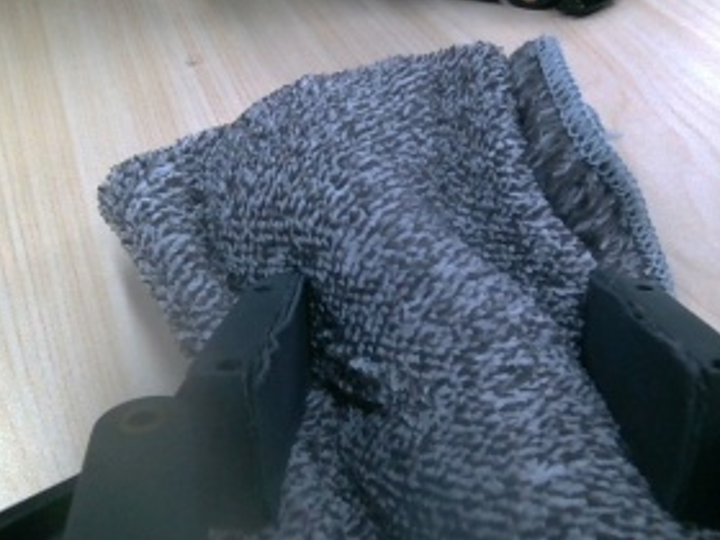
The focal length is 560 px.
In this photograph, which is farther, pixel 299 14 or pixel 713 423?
pixel 299 14

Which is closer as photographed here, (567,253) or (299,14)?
(567,253)

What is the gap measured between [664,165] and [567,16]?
6.9 cm

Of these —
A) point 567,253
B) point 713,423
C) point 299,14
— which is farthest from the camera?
point 299,14

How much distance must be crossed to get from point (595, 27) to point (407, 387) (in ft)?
0.48

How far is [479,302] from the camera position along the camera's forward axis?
0.09 m

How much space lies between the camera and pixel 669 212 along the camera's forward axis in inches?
5.11

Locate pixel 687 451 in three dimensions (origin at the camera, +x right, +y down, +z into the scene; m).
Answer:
(0.040, 0.022, 0.065)

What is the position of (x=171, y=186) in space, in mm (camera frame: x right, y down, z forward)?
(-35, -16, 108)

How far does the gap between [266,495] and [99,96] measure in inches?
6.02

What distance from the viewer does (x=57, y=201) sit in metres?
0.16

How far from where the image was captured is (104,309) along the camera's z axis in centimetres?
13.4

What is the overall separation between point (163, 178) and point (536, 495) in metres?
0.09

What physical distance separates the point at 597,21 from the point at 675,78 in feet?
0.11

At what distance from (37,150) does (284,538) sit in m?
0.14

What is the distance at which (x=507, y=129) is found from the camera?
0.11m

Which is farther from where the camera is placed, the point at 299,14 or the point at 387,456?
the point at 299,14

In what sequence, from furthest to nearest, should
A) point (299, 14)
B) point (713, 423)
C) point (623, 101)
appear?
1. point (299, 14)
2. point (623, 101)
3. point (713, 423)

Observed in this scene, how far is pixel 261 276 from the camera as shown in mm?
98

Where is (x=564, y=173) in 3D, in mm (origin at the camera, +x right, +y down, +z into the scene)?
(39, -18, 104)

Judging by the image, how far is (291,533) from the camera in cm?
7.7

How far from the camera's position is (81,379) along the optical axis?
0.12m

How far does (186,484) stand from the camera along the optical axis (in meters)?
0.06
